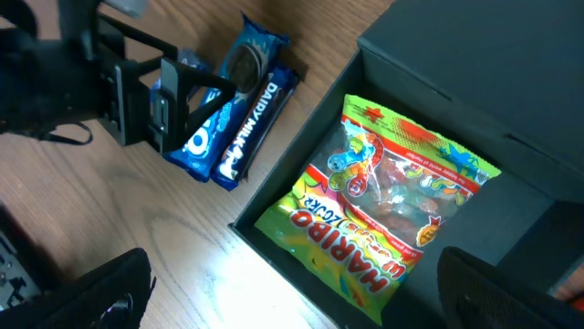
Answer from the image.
Q1. how far is the dark lid at (494, 50) off the gripper centerline, left or right?
A1. Something like 5.9 inches right.

Q2. Say whether the arm needs to shift left or right to align with the box at (426, 68).
A2. For the box at (426, 68), it's right.

Q3. Please say whether the blue packet at (230, 170) lies to the right of the robot's hand.
A3. no

Q4. Along the approach direction, how far is the blue packet at (230, 170) past the fingertips?
A4. The blue packet at (230, 170) is 8.2 inches ahead.

Q5. In the direction the gripper is pointing, how far off is the box at (426, 68)?
A5. That'd be 5.8 inches.

